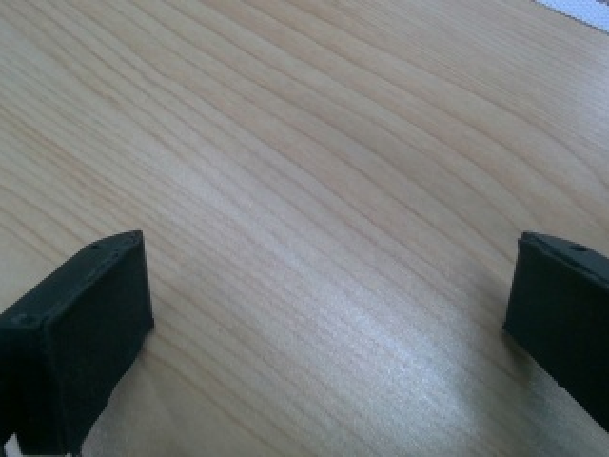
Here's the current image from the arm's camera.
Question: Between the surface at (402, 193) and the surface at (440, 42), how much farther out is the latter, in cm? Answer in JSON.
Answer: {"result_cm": 2.9}

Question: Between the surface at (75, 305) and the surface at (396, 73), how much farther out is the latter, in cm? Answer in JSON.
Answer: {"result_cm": 7.8}

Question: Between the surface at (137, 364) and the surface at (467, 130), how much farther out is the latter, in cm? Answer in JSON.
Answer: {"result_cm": 3.3}

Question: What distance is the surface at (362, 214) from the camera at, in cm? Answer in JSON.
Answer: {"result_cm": 11.5}

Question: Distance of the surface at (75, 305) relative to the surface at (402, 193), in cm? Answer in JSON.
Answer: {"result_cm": 8.7}

